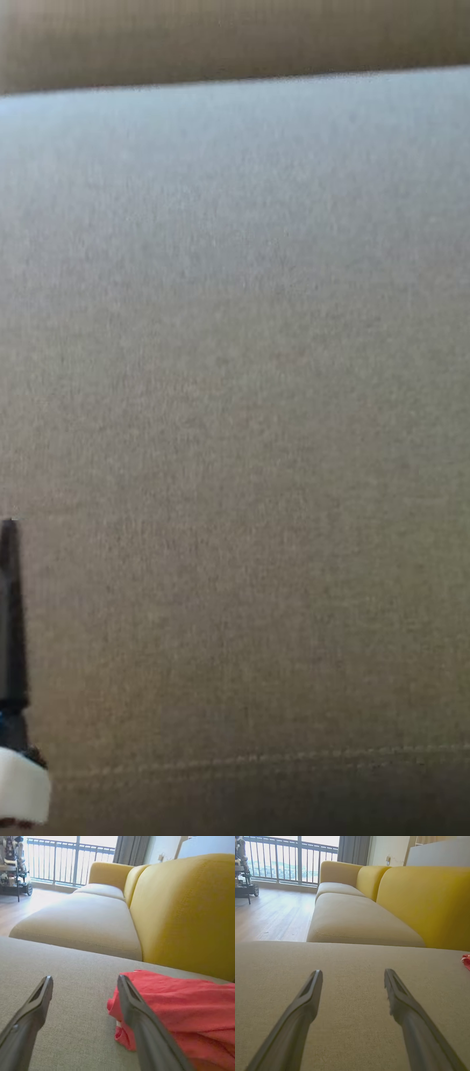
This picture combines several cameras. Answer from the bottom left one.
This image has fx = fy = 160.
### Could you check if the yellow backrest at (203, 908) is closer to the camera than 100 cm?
Yes.

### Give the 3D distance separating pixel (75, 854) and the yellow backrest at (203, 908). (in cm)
370.2 cm.

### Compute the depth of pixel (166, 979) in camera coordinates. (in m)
0.281 m.

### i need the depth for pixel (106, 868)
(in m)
2.654 m.

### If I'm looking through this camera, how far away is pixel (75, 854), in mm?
3451 mm.

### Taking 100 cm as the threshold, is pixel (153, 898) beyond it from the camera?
No.

